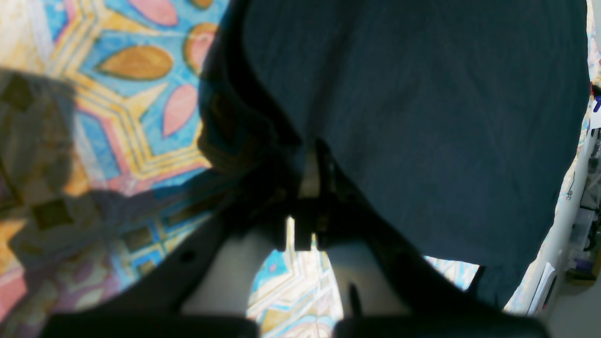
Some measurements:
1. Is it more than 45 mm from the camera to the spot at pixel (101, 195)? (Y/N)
Y
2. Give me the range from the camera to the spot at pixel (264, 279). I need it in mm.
Roughly 130 mm
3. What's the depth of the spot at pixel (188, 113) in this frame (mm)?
Roughly 93 mm
